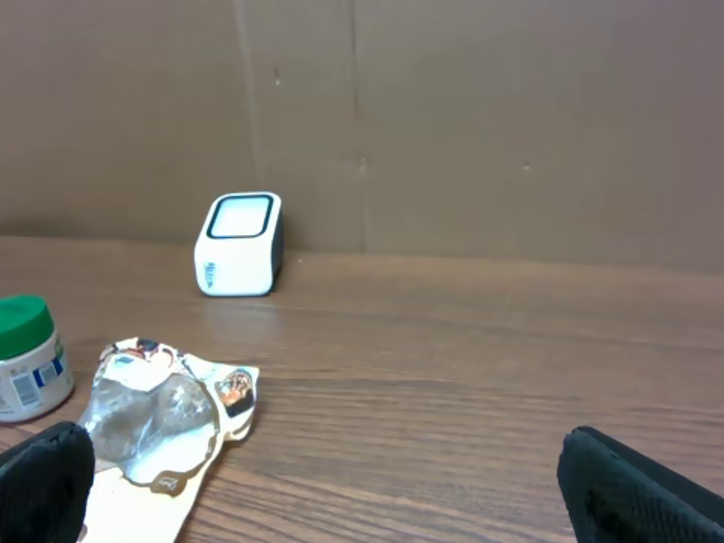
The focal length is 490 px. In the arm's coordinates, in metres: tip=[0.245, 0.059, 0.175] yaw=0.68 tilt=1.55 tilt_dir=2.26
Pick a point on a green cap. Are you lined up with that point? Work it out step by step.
Green cap: pixel (6, 326)
Spot straight below the gripper: below the picture
Gap right in the picture ≈ -0.257 m
Gap up in the picture ≈ 0.242 m
Picture right, in the arm's axes = (cos(yaw), sin(yaw)) = (cos(0.68), sin(0.68)) = (0.778, 0.629)
Picture up, in the arm's axes = (-sin(yaw), cos(yaw)) = (-0.629, 0.778)
Move = gap right · picture right + gap up · picture up = -0.257 · (0.778, 0.629) + 0.242 · (-0.629, 0.778) = (-0.352, 0.027) m
Target = tip + move = (0.245, 0.059) + (-0.352, 0.027) = (-0.107, 0.086) m
Length of the move = √((-0.352)² + 0.027²) = 0.353 m
Lined up (within 0.02 m)? 0.353 ≥ 0.02, so no
